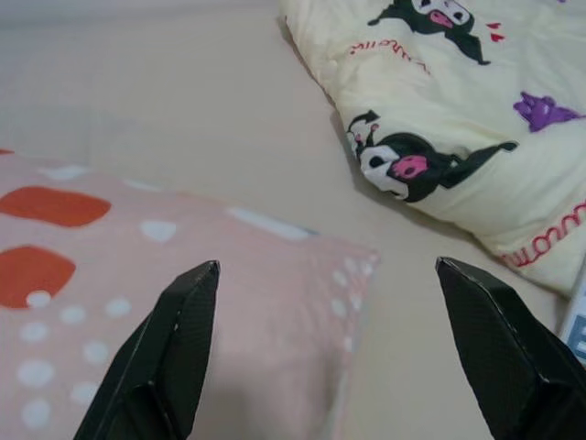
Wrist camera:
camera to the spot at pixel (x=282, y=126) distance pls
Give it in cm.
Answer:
54.6 centimetres.
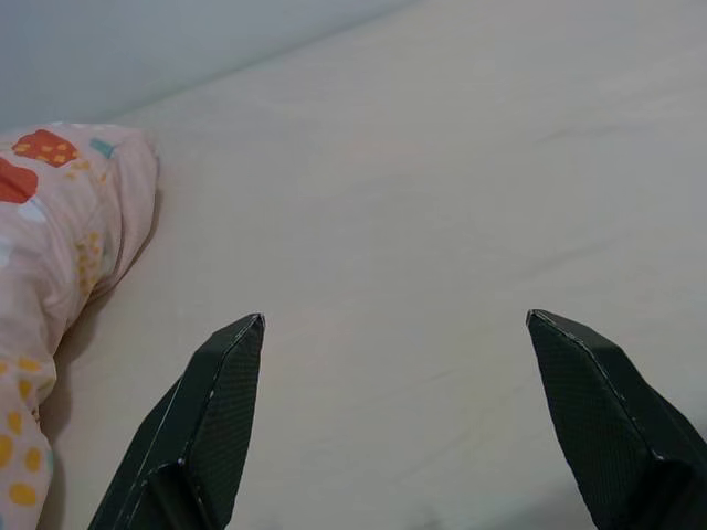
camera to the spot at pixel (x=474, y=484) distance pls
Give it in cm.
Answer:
23.0 centimetres.
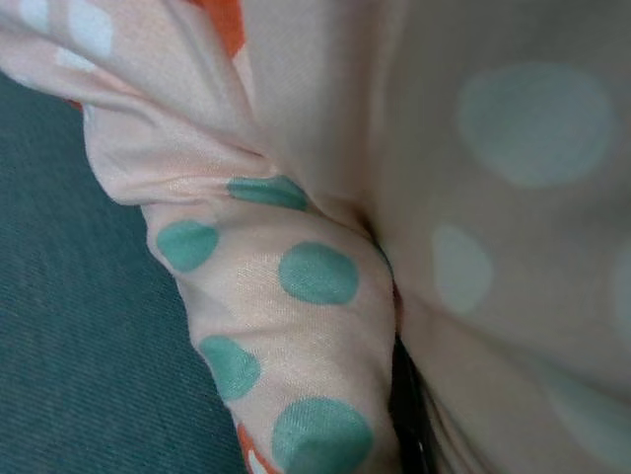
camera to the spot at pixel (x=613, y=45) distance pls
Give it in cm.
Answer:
8.2 centimetres.
